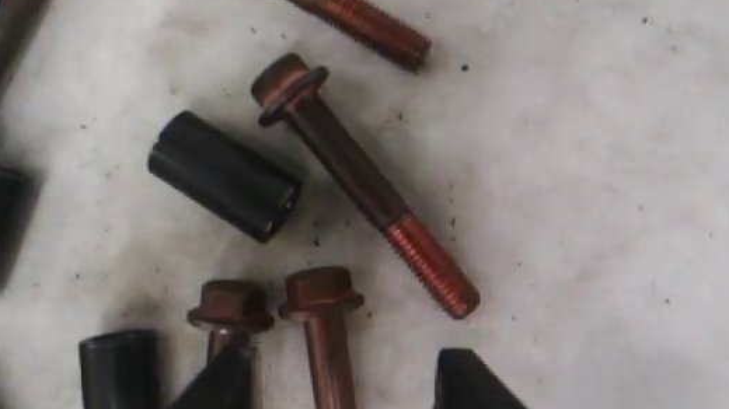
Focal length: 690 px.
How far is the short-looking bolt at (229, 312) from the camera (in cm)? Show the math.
Real size ~ 1.7 cm
Edge pixels: (196, 327), (264, 297)
Size in the image = sqrt((264 - 196)**2 + (327 - 297)**2) = 74 px
Depth = focal length * real size / size in the image = 690 * 1.7 / 74 = 15.9 cm
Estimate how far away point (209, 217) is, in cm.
17.3
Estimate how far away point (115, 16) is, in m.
0.176
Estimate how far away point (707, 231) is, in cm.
16.4
